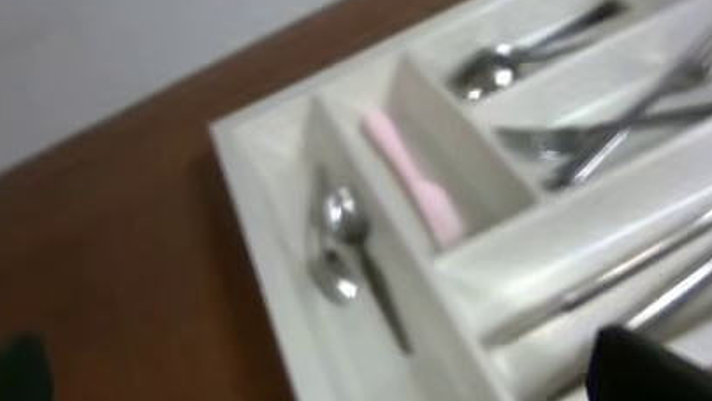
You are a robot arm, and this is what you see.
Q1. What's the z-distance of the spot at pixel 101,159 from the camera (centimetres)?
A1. Roughly 56.9 centimetres

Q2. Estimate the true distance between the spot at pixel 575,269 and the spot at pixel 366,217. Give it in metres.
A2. Roughly 0.141 metres

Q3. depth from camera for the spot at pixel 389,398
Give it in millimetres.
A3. Roughly 338 millimetres

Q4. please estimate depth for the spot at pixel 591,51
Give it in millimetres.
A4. Roughly 412 millimetres

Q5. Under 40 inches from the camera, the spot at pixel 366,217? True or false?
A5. True

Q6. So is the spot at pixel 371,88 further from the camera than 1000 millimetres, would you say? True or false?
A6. False

